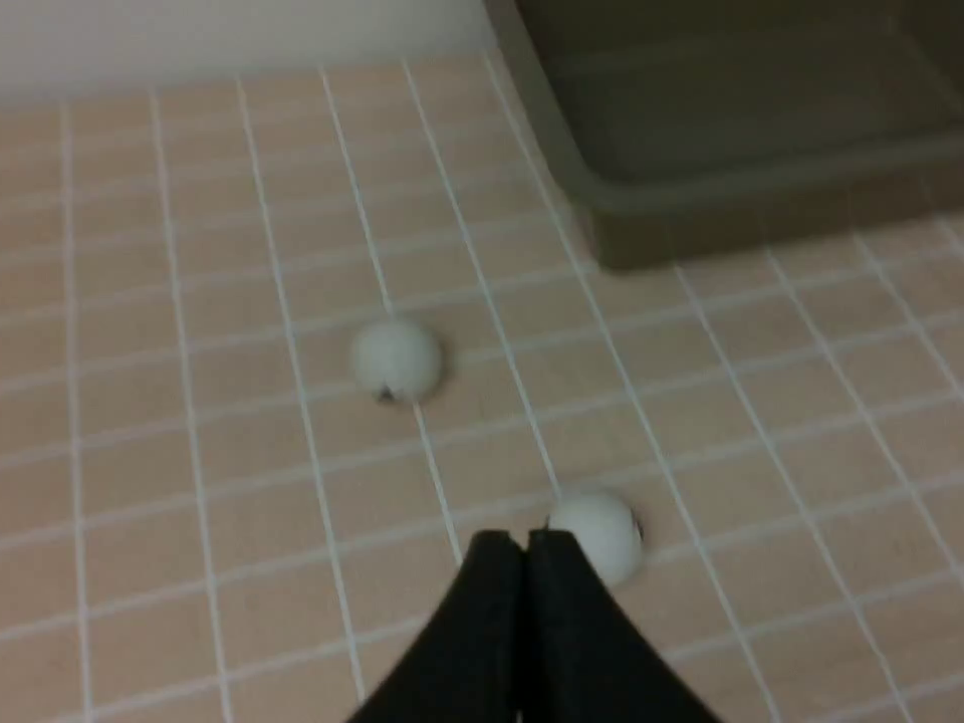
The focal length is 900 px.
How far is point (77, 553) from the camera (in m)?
0.359
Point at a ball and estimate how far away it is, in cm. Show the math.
Pixel: (591, 515)
Edge pixels: (569, 497), (638, 567)
Apparent size = sqrt((638 - 569)^2 + (567 - 497)^2) = 98 px
Physical size: about 3.7 cm
Depth = focal length * physical size / apparent size = 900 * 3.7 / 98 = 34.0 cm
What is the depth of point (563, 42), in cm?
52.9
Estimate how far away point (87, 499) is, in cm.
37.1
